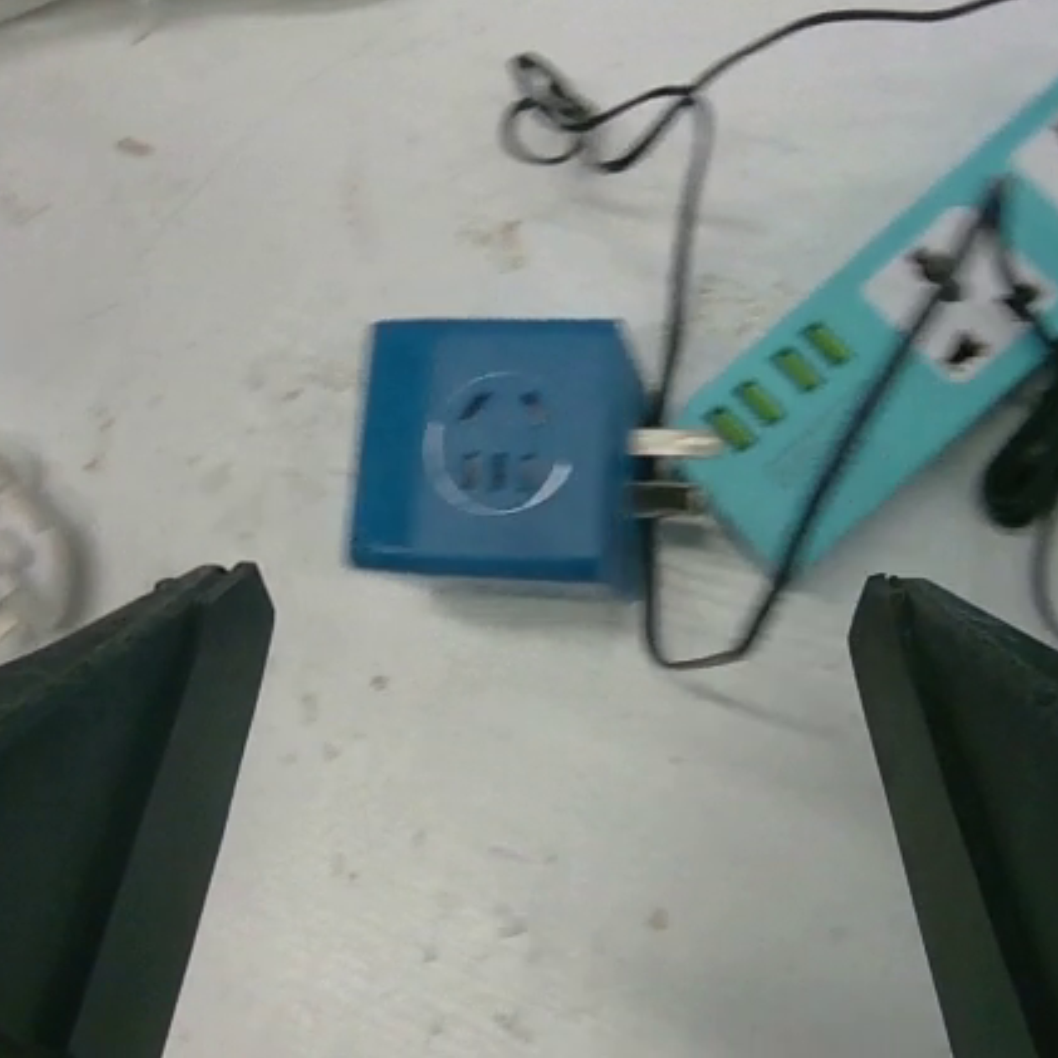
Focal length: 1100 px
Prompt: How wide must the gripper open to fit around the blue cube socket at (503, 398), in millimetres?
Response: 60

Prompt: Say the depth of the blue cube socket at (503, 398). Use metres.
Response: 0.242

